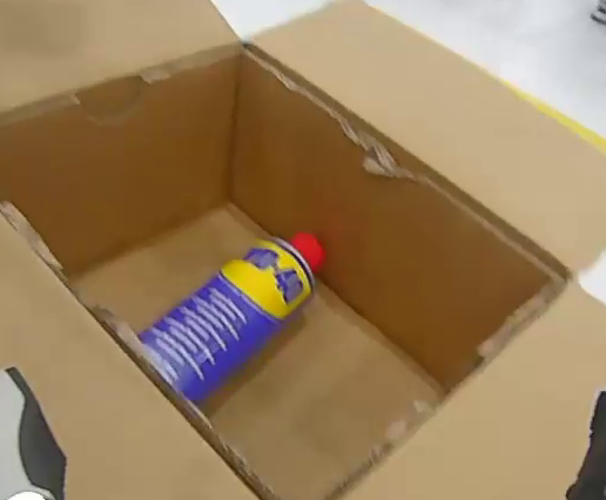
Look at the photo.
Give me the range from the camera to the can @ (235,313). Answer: 39 cm or so.
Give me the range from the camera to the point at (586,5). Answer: 328 cm or so.
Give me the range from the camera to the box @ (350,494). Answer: 22 cm or so.
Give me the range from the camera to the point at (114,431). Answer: 22 cm or so.
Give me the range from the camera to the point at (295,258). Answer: 44 cm or so.
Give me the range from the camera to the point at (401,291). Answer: 44 cm or so.
